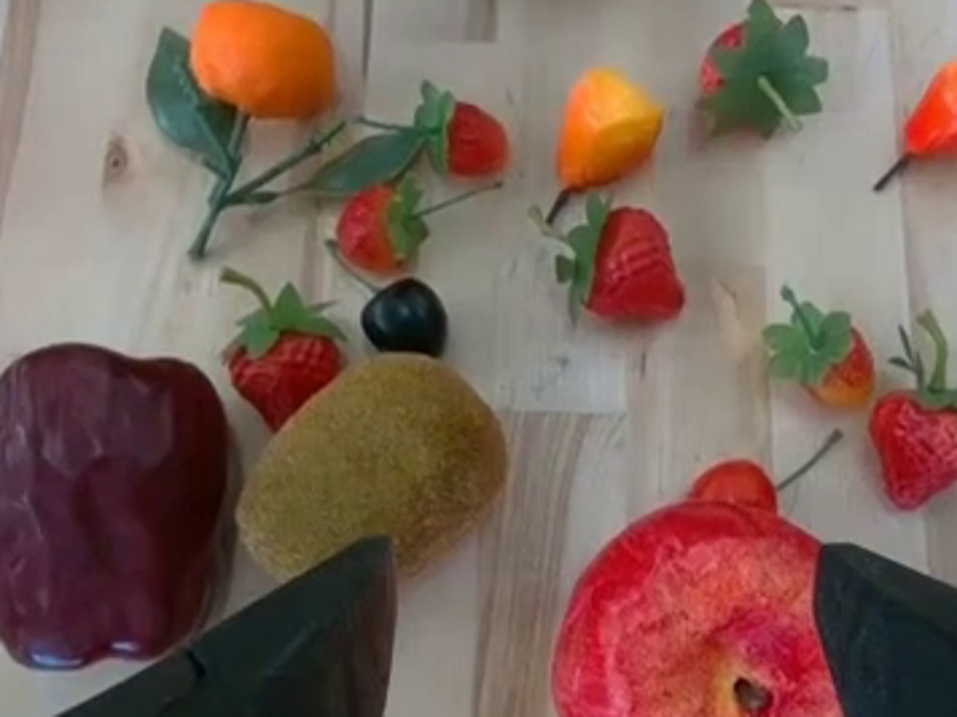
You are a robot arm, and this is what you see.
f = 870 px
Input: For a person facing the camera, which one is on their left, the brown kiwi seen at [375, 457] or the yellow-orange fruit seen at [608, 122]?
Output: The yellow-orange fruit
Input: Is pulling the dark maroon apple seen at [95, 500] to the left in the photo a way to move it away from the dark cherry seen at [407, 315]?
Output: Yes
Input: A point further along the ray from the brown kiwi seen at [375, 457] past the dark maroon apple seen at [95, 500] lies on which side of the dark maroon apple seen at [95, 500], left or right?
Output: Left
Input: In the image, which direction should the magenta-red apple seen at [702, 664] be nudged to increase its distance from the dark cherry seen at [407, 315], right or left?
Output: Right
Input: After spinning the image half a turn, is the magenta-red apple seen at [702, 664] on the right-hand side?
Output: No
